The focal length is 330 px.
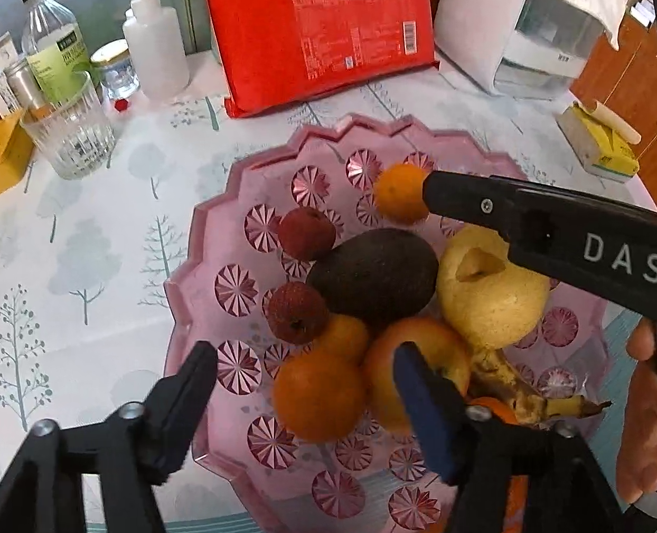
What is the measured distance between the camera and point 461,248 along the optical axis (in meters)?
0.17

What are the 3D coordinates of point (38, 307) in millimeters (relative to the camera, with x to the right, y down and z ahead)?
(-240, 36, 188)

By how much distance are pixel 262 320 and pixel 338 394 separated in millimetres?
64

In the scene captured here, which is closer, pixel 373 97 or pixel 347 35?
pixel 347 35

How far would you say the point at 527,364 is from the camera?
0.19 meters

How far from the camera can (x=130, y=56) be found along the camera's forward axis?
0.876ft

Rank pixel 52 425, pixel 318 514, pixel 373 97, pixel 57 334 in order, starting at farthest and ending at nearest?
1. pixel 373 97
2. pixel 57 334
3. pixel 318 514
4. pixel 52 425

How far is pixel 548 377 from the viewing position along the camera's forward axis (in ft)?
0.57

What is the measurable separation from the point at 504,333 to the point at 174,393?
149 millimetres

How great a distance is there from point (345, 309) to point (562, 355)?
0.16 metres

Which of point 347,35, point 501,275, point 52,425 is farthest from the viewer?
point 347,35

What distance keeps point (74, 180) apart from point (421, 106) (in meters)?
0.39

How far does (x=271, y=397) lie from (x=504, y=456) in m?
0.13

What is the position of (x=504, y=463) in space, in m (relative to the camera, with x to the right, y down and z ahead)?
(0.042, 0.045, 0.057)

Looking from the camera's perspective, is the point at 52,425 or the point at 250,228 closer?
the point at 52,425

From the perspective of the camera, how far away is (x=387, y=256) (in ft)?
0.59

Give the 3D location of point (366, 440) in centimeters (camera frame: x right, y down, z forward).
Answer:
(2.3, 10.0, 16.8)

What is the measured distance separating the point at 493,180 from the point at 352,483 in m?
0.15

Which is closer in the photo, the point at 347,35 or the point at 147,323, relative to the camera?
the point at 147,323

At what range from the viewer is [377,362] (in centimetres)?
15.6

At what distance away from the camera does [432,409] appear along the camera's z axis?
0.08 m

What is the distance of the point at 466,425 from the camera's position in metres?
0.07

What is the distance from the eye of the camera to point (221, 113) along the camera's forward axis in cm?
29.9
